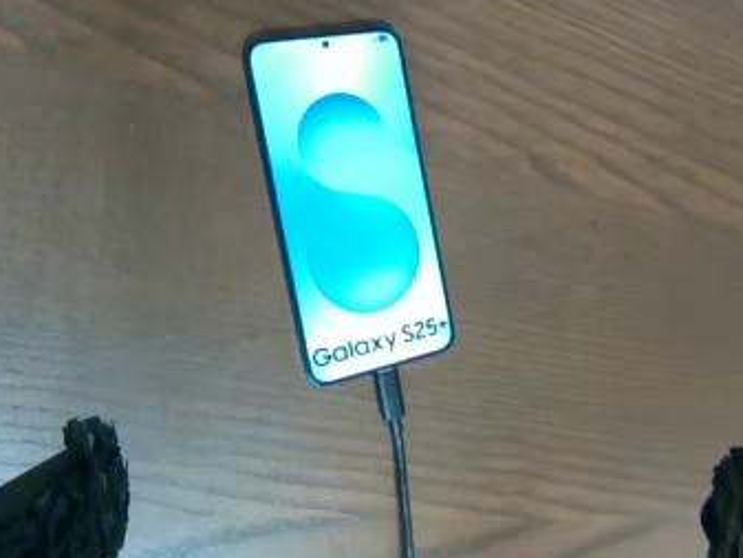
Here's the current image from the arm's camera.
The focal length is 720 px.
In the direction the gripper is pointing, how far off is the phone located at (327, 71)?
[1] 102 millimetres
[2] 254 millimetres
[3] 161 millimetres
[4] 64 millimetres
=> 2
Relative to my fingertips, how far to the side is the phone?
[1] left by 41 millimetres
[2] right by 41 millimetres
=> 1
